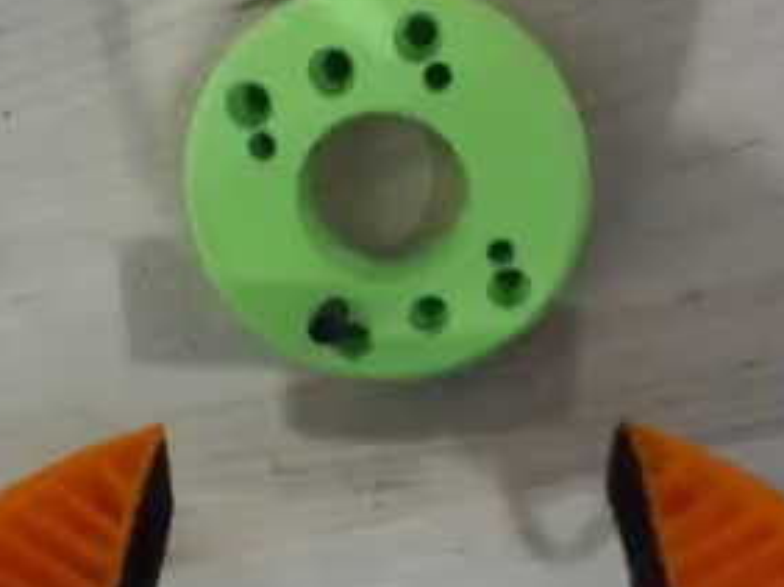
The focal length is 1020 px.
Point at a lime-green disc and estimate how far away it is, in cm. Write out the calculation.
Location: (387, 45)
Endpoints: (184, 176), (588, 176)
Size in pixels = 588 - 184 = 404 px
True size ≈ 8.6 cm
Depth = focal length · true size / size in pixels = 1020 · 8.6 / 404 = 21.7 cm
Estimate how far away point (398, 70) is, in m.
0.207
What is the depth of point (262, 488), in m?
0.281
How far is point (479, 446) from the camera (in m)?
0.268
